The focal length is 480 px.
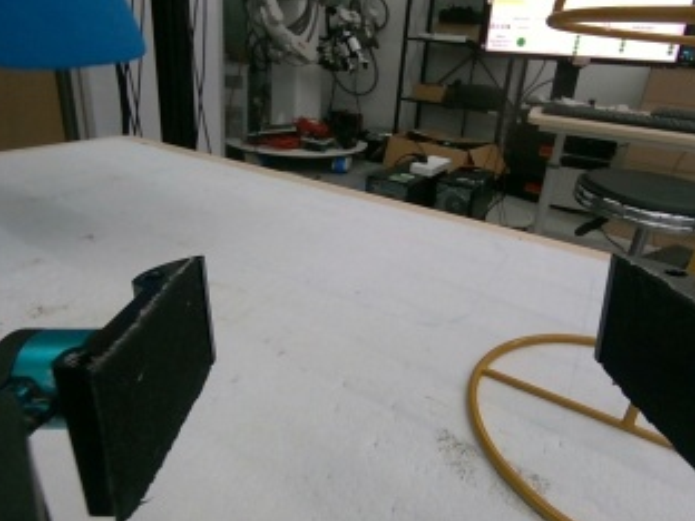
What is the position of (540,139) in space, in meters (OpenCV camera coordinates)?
(1.074, -0.677, 2.679)

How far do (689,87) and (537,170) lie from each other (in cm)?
82.6

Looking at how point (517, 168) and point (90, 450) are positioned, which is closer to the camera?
point (90, 450)

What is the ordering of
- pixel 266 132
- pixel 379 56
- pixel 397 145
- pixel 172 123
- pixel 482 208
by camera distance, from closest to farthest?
pixel 172 123 < pixel 482 208 < pixel 397 145 < pixel 266 132 < pixel 379 56

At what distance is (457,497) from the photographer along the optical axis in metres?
0.192

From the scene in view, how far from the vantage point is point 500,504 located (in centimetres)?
19.0

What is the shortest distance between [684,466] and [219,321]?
251 mm

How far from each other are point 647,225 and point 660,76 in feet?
5.146

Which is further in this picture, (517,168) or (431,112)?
(431,112)

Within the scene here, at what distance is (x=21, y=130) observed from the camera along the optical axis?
70.32 inches

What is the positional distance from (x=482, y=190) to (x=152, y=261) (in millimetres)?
1693

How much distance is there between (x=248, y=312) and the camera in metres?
0.310

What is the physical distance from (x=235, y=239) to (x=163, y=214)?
8.9cm

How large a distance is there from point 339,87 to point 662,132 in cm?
262.3

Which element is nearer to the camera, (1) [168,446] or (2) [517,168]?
(1) [168,446]

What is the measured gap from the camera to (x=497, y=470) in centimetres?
20.5

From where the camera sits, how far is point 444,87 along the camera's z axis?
3.235m

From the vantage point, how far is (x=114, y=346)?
6.6 centimetres

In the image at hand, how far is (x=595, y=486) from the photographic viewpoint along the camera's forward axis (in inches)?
7.88

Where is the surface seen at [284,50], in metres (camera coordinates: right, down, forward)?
(-0.394, -1.310, 3.011)

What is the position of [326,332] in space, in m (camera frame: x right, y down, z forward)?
(-0.013, 0.044, 0.294)

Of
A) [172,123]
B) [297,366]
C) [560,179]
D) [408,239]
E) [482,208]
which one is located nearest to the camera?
[297,366]

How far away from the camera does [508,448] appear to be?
0.217 metres
